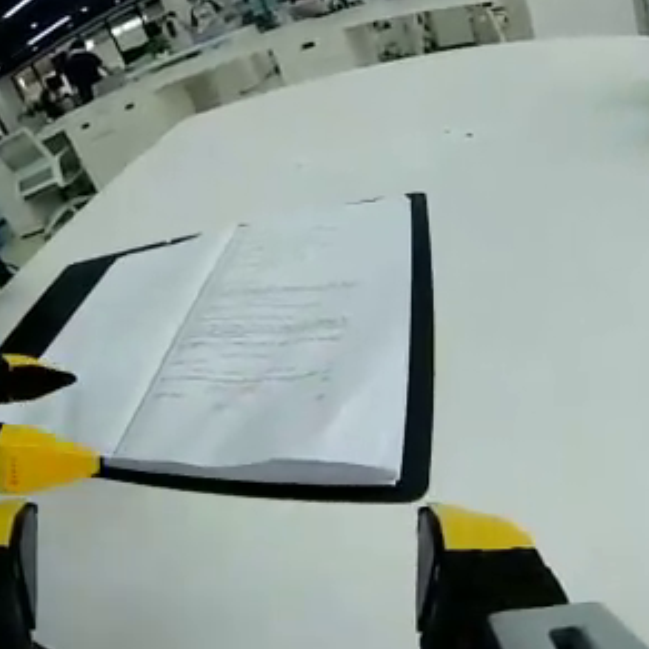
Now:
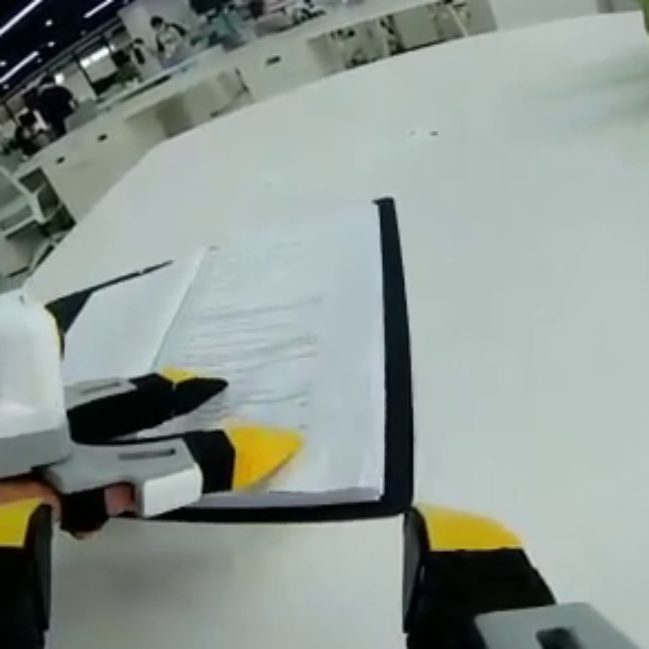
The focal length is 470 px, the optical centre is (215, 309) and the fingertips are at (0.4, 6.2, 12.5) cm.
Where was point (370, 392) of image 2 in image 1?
[393, 378]
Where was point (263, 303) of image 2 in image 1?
[293, 282]
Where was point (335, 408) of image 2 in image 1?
[357, 390]
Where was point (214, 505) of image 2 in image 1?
[227, 477]
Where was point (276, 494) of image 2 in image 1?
[291, 471]
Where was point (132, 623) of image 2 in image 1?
[133, 589]
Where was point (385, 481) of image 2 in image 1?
[402, 466]
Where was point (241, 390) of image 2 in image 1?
[263, 365]
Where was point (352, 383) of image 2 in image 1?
[376, 367]
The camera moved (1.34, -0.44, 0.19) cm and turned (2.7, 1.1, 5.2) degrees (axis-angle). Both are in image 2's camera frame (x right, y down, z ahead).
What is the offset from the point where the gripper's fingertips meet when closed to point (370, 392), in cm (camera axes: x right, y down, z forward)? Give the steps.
Same point in image 1: (393, 378)
Lens distortion: too large to triangulate
Depth ≈ 25.4 cm
Right of the camera ≈ 8.8 cm
Down from the camera ≈ 4.7 cm
From the fingertips = (right, down, depth) - fingertips = (8.8, 4.7, 25.4) - (0.4, 6.2, 12.5) = (8.4, -1.5, 12.9) cm
Is that point where the fingertips would close? no
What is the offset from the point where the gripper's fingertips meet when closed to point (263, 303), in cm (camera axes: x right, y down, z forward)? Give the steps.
Same point in image 1: (293, 282)
Lens distortion: too large to triangulate
Depth ≈ 37.9 cm
Right of the camera = (x - centre x) × depth / focal length = (263 - 215) × 37.9 / 470 = 3.9 cm
Down from the camera = (y - centre y) × depth / focal length = (303 - 309) × 37.9 / 470 = -0.5 cm
From the fingertips = (right, down, depth) - fingertips = (3.9, -0.5, 37.9) - (0.4, 6.2, 12.5) = (3.5, -6.7, 25.4) cm
Is that point where the fingertips would close? no
